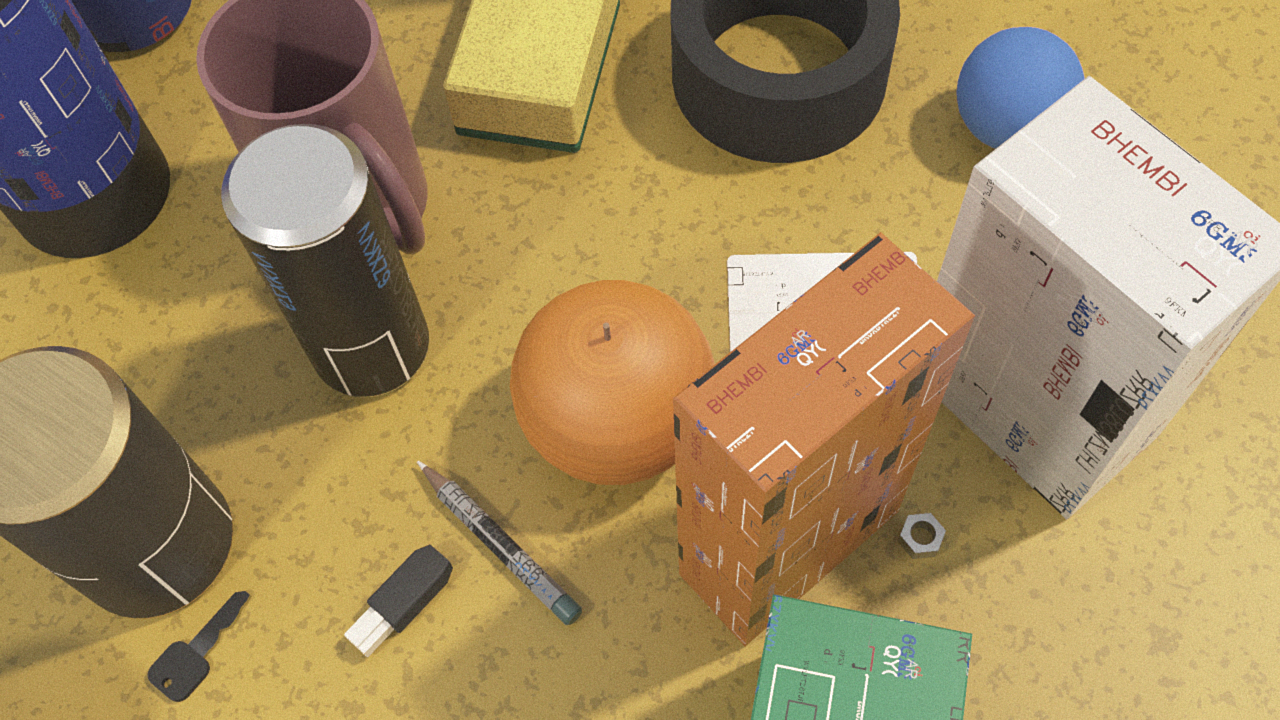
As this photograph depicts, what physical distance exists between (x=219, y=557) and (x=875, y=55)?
0.36 m

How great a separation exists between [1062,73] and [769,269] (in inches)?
6.08

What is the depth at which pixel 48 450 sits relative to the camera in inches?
17.60

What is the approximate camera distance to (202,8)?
692mm

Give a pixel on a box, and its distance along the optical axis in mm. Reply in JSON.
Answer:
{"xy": [1095, 290], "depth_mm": 433}

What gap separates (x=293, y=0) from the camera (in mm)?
562

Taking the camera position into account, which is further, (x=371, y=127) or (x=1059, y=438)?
(x=371, y=127)

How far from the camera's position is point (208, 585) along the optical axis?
54.5 centimetres

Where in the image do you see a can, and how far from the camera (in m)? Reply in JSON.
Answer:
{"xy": [104, 487], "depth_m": 0.448}

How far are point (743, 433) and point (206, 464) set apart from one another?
289mm

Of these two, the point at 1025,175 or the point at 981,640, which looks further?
the point at 981,640

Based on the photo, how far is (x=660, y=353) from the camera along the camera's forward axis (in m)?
0.51

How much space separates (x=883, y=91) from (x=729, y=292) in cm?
12.7

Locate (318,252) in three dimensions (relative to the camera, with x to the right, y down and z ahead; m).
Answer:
(-0.115, -0.038, 0.478)

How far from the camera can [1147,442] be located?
54.8 centimetres

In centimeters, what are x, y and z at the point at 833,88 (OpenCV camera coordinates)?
(8.6, -12.1, 59.4)

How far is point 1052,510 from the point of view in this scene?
21.75 inches

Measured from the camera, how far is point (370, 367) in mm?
559
